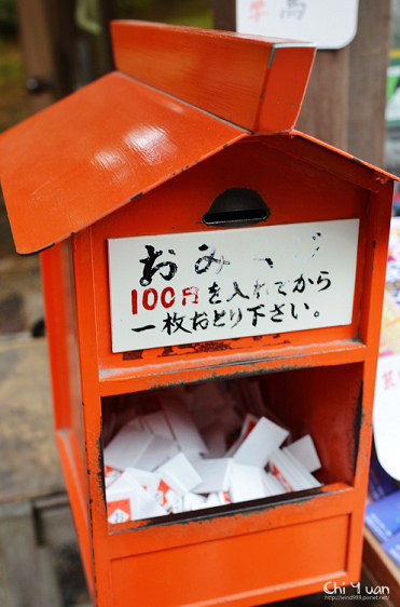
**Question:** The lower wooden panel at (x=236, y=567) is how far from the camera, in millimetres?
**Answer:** 791

